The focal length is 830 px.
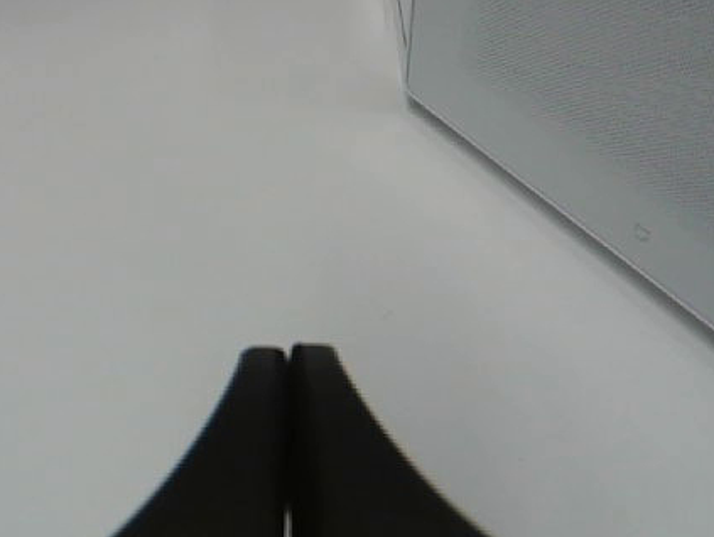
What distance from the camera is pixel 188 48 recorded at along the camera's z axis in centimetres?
57.1

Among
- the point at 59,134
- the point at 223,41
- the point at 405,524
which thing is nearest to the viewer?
the point at 405,524

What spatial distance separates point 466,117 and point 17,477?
307 mm

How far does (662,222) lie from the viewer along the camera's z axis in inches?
16.14

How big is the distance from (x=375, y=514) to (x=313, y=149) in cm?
44.5

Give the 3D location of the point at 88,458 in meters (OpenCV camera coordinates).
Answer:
(-0.124, 0.088, 0.388)

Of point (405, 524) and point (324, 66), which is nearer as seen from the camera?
point (405, 524)

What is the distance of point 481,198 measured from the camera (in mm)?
490

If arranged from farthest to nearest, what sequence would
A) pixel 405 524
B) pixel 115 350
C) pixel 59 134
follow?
1. pixel 59 134
2. pixel 115 350
3. pixel 405 524

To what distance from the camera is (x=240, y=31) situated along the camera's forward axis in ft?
1.91

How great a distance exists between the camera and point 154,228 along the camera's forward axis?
471 millimetres

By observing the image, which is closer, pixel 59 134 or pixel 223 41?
pixel 59 134

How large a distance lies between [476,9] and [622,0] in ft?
0.33

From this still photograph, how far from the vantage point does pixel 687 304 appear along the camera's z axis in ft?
1.41

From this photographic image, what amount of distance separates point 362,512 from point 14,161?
48.2cm

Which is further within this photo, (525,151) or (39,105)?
(39,105)

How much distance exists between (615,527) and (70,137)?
1.230ft

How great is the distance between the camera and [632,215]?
42.4 centimetres

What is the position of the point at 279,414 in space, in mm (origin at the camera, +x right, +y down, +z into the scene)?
(-9, 17, 97)

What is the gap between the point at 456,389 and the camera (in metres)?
0.42

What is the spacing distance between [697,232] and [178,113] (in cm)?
31.3

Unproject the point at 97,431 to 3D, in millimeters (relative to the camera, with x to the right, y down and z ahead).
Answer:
(-123, 77, 397)

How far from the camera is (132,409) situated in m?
0.40
